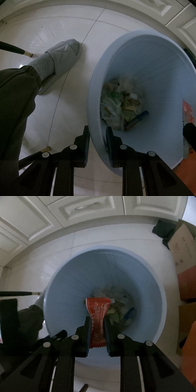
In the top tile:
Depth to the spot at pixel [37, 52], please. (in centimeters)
26.1
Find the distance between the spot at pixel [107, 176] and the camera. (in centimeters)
24.7
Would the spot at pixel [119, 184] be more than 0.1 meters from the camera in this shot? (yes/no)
Yes
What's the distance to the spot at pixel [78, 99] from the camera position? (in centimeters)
26.4
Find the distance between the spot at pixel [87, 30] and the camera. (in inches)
10.6
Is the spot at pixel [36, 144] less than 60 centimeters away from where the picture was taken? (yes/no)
Yes
